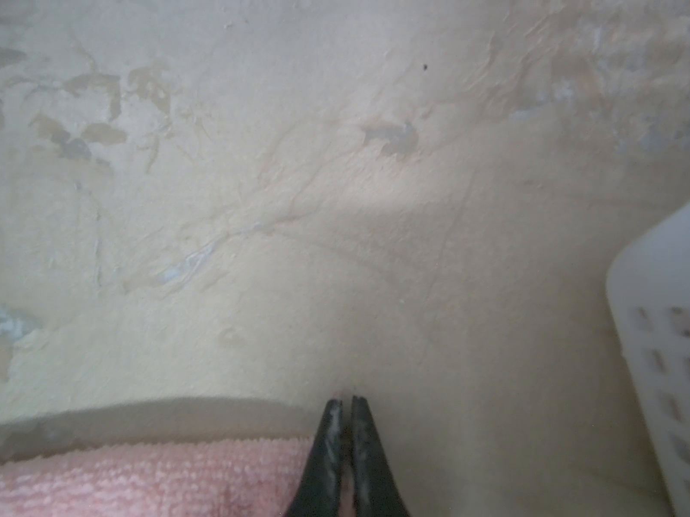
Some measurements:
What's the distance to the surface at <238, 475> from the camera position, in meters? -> 0.095 m
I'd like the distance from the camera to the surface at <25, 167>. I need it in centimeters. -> 12.0 cm
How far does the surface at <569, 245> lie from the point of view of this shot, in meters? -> 0.107 m
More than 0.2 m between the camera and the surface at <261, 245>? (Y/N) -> N
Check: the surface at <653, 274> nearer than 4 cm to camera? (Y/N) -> N
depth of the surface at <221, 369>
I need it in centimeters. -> 10.4 cm
